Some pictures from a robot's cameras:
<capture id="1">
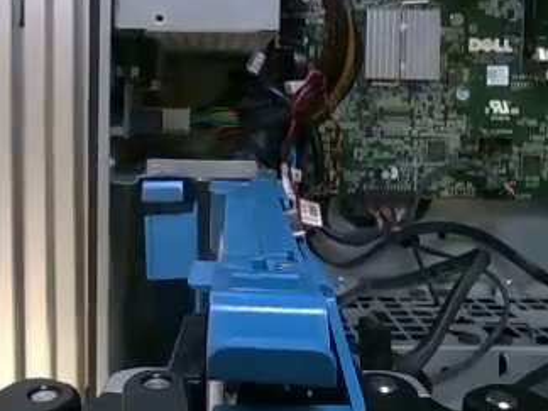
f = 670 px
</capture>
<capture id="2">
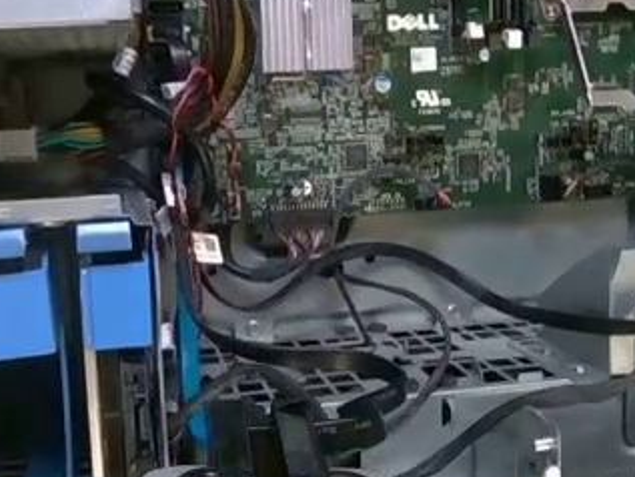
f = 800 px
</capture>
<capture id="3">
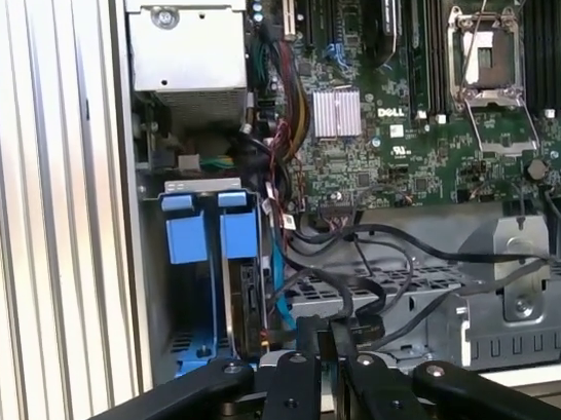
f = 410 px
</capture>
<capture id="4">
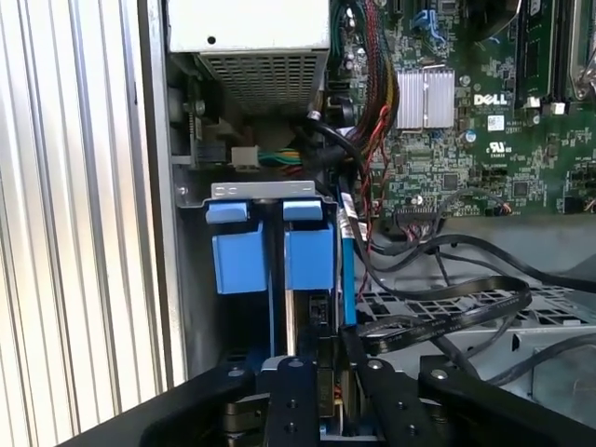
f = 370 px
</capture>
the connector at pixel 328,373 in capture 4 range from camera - 14.9 cm
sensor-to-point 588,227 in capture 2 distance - 45.0 cm
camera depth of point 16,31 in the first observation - 39.5 cm
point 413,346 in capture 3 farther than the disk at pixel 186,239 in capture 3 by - 7.9 cm
